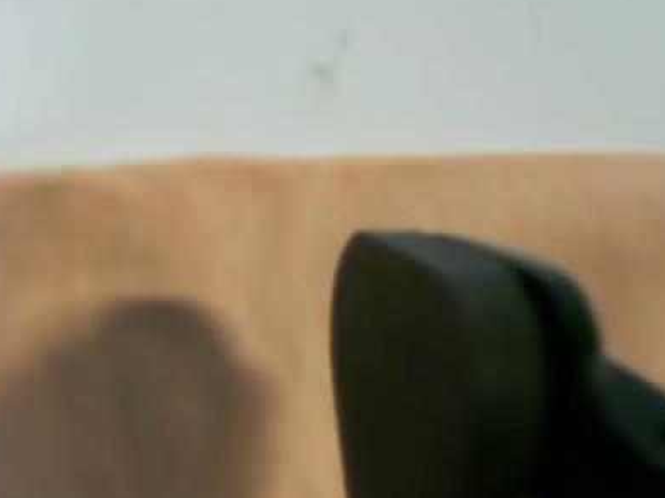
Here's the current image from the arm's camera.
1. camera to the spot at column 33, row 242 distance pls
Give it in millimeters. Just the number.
132
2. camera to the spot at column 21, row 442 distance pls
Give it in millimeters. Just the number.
122
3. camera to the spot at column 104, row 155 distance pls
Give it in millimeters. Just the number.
141
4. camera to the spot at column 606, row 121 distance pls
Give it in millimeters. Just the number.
180
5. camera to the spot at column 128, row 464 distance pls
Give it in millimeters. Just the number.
128
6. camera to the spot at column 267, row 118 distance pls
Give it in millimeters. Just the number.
154
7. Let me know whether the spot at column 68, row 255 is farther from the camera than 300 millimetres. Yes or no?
No
